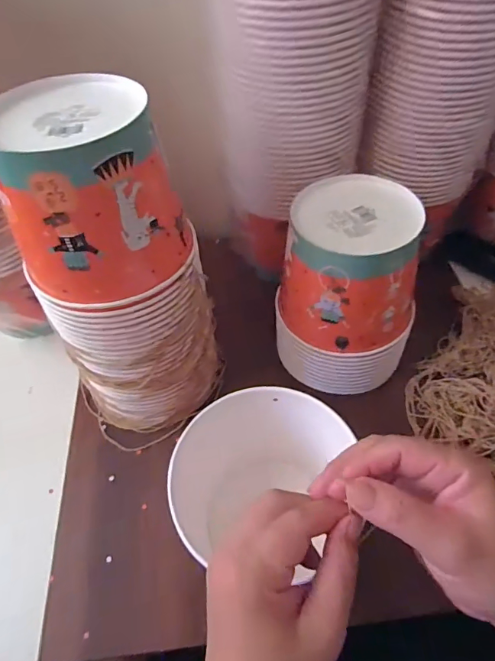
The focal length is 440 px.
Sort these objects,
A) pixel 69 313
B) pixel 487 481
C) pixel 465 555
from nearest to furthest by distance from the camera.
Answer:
pixel 465 555, pixel 487 481, pixel 69 313

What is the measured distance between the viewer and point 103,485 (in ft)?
1.64

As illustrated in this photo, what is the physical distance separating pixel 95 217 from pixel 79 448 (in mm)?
314

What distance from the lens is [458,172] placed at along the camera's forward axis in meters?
0.53

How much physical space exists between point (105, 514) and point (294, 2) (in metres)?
0.53

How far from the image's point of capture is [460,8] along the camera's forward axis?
1.340 feet

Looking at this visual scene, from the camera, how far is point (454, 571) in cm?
20.9

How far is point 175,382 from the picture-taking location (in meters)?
0.48

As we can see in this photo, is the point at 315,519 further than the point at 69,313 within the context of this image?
No

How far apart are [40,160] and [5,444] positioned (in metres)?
0.38

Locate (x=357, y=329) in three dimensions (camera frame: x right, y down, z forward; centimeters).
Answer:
(11.4, -0.1, 45.9)

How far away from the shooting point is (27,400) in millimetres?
568

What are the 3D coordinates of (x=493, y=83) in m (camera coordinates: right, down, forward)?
(0.249, -0.249, 0.448)

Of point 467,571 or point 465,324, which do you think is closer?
point 467,571

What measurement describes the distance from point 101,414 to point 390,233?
401 millimetres

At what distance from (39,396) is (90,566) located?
0.752 ft

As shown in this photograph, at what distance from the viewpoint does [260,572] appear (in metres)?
0.21

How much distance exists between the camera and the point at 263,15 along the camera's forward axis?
40.1 cm

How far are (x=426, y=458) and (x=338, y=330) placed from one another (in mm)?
247

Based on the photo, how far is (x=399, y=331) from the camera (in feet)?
1.64

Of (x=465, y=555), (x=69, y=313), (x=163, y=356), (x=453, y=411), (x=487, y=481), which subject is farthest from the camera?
(x=453, y=411)

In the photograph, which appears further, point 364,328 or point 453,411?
point 453,411

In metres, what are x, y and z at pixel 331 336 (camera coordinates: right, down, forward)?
(0.091, 0.007, 0.478)
